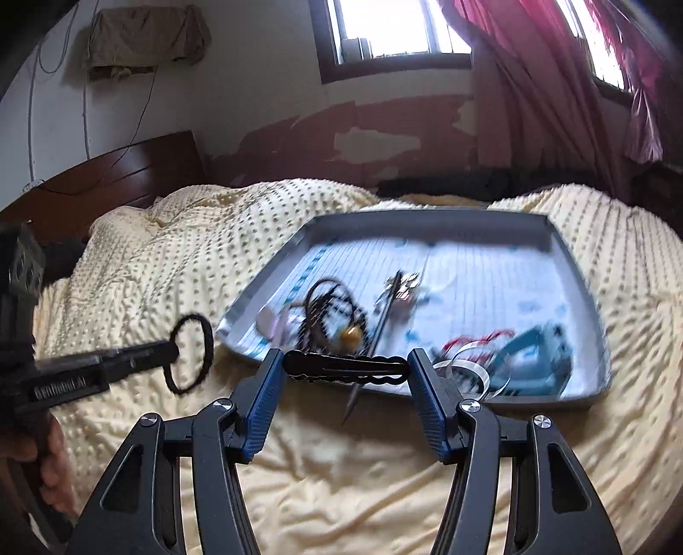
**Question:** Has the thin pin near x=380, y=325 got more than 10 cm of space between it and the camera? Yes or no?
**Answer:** yes

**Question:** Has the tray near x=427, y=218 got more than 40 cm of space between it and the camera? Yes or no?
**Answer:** no

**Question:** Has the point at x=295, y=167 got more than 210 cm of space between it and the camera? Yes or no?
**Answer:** no

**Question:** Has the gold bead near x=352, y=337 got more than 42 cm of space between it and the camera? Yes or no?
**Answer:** no

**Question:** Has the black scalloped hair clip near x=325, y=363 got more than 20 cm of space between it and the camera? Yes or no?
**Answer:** no

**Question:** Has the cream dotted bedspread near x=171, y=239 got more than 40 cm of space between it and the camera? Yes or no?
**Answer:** yes

